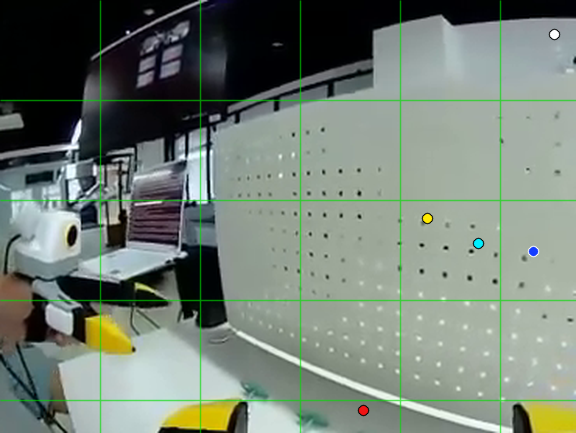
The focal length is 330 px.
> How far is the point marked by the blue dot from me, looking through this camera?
~224 mm.
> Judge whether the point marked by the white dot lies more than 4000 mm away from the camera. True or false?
False.
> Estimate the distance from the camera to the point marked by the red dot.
~340 mm.
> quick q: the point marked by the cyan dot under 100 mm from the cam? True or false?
False.
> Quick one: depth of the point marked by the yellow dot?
~300 mm.
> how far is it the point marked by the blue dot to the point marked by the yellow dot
~108 mm.
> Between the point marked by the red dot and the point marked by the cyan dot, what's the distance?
~242 mm.
